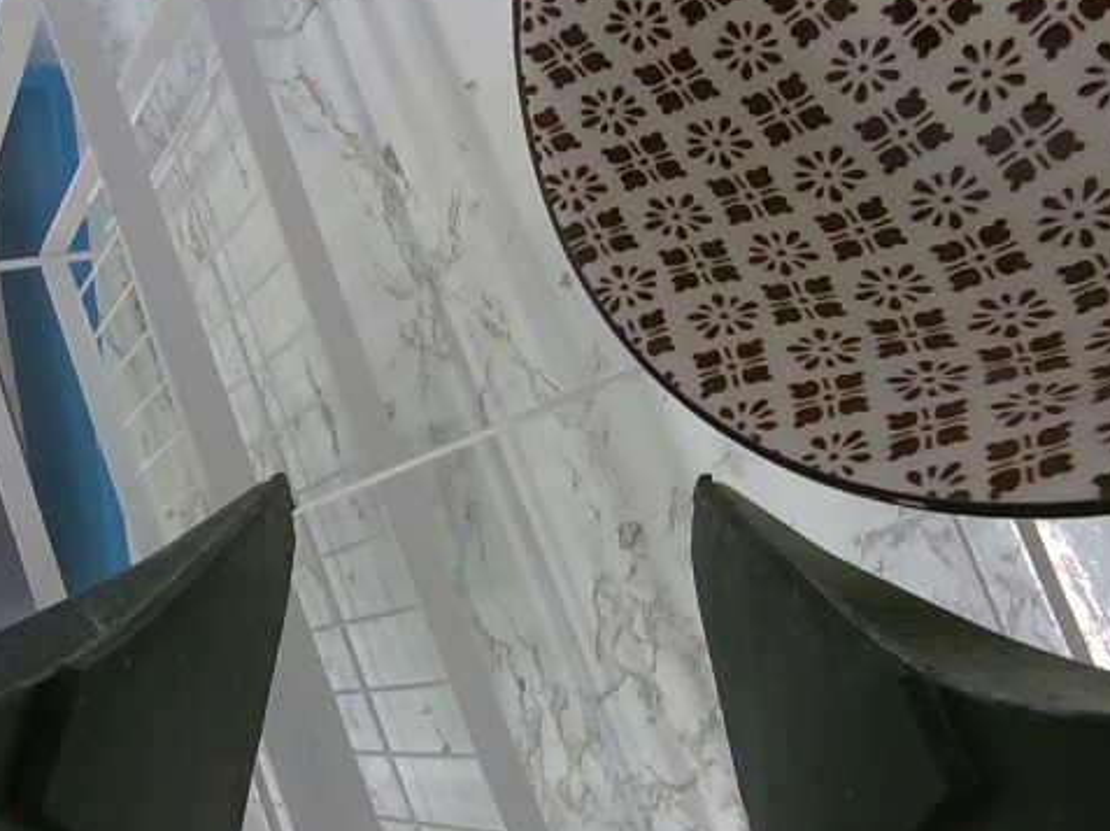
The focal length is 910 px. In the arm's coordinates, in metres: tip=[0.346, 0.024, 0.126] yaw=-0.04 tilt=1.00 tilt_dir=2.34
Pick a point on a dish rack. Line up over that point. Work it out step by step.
Dish rack: at (178, 315)
Going straight down, the gripper lands at: (846, 382)
Offset right in the image ≈ -0.151 m
Offset up in the image ≈ 0.011 m
Image right, in the arm's axes = (cos(yaw), sin(yaw)) = (cos(-0.04), sin(-0.04)) = (0.999, -0.040)
Image up, in the arm's axes = (-sin(yaw), cos(yaw)) = (0.040, 0.999)
Move = offset right * image right + offset up * image up = -0.151 * (0.999, -0.040) + 0.011 * (0.040, 0.999) = (-0.150, 0.017) m
Goal = tip + move = (0.346, 0.024) + (-0.150, 0.017) = (0.196, 0.041) m
Distance to move = sqrt((-0.150)^2 + 0.017^2) = 0.151 m
Already lined up (within 0.02 m)? 0.151 >= 0.02, so no
